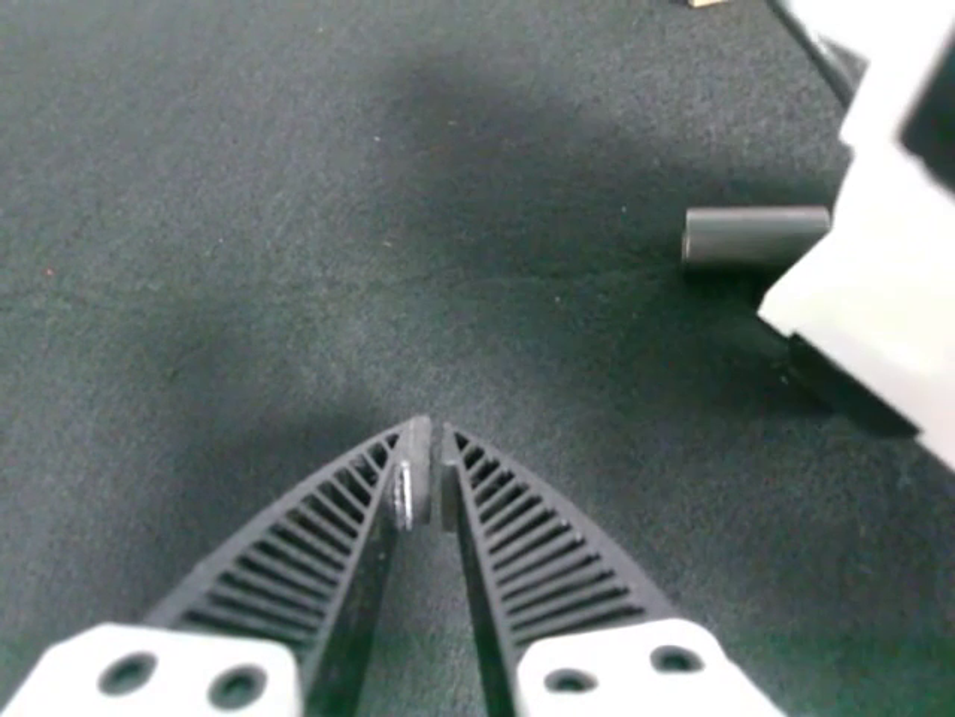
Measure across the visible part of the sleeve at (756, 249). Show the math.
Physical size ≈ 1.7 cm
Endpoints: (756, 208), (756, 274)
Apparent size = 274 − 208 = 66 px
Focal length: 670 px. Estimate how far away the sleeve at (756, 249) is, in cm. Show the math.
Distance from the camera = focal length × physical size ÷ apparent size = 670 × 1.7 ÷ 66 = 17.3 cm
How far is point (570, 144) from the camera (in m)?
0.21
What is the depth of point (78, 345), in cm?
22.3
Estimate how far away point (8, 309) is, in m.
0.24
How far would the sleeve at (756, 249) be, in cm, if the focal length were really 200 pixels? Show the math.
Distance from the camera = focal length × physical size ÷ apparent size = 200 × 1.7 ÷ 66 = 5.2 cm
